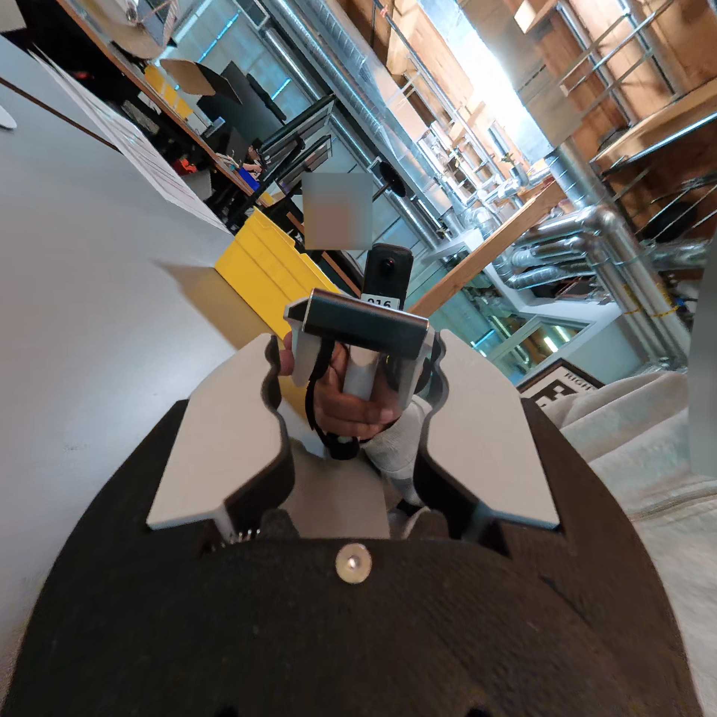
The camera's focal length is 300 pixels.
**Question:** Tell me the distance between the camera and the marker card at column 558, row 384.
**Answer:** 926 millimetres

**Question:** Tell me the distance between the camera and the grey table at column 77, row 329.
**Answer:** 167 millimetres

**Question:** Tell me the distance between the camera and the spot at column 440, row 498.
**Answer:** 70 millimetres

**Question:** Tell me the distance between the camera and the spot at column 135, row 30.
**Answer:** 265 millimetres

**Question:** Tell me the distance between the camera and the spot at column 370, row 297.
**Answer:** 302 millimetres

